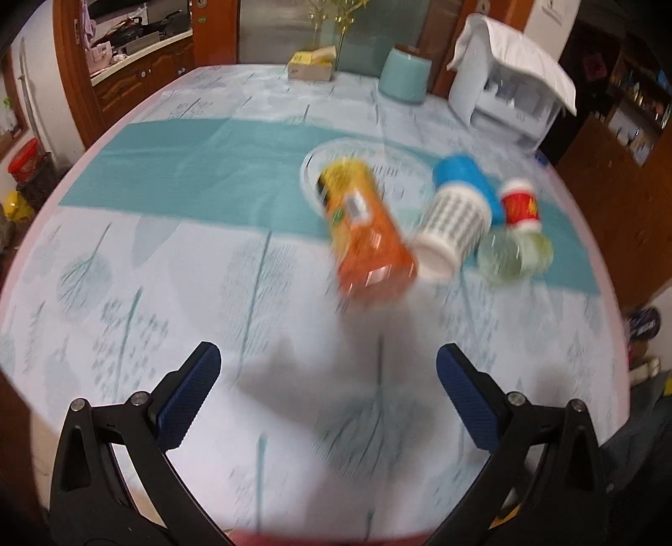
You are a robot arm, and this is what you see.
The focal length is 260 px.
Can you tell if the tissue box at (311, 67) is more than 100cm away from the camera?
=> no
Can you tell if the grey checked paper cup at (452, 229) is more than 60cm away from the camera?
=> no
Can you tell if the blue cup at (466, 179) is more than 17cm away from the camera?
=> yes
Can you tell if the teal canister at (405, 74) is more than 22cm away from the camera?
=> yes
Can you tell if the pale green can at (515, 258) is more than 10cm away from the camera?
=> yes
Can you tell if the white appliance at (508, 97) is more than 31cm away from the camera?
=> yes
